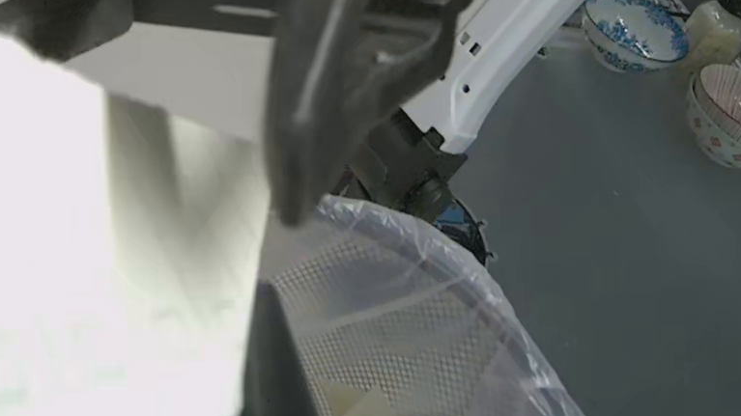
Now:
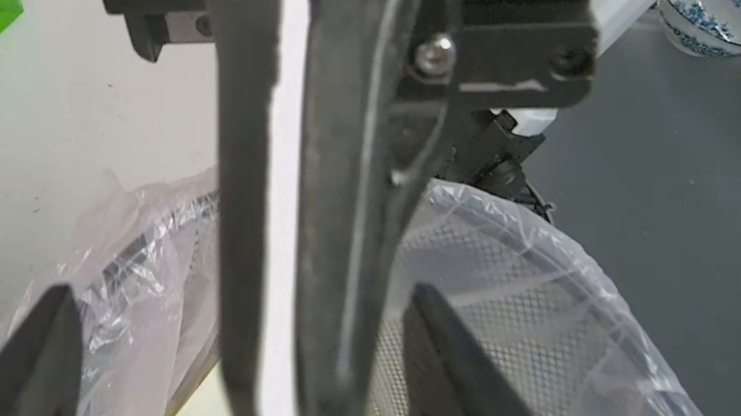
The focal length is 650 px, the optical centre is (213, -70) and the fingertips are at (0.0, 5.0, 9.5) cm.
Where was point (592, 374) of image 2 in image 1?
[484, 377]
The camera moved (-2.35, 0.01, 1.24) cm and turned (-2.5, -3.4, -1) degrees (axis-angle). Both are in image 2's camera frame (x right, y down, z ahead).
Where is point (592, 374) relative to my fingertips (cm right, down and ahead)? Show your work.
Same point in image 1: (484, 377)
Lens distortion: small
Corrected for the turn = (484, 377) rotated by (2.5, 3.4, 1) degrees = (514, 352)
Disparity in x = 514 − 592 = -78 px
Pixels from centre = 514 − 213 = 301 px
Depth = (focal length × move right − pixels from centre × move ahead) / disparity = (650 × (-2.35) − 301 × 1.24) / (-78) = (-1527.5 − 373.24) / (-78) = -1900.74 / (-78) = 24.4 cm
Right of the camera ≈ 14.1 cm
Down from the camera ≈ 15.6 cm
Offset = (right, down, depth) − fingertips = (14.1, 15.6, 24.4) − (0.0, 5.0, 9.5) = (14.1, 10.6, 14.9) cm
Would closing now pinch that exact spot? no
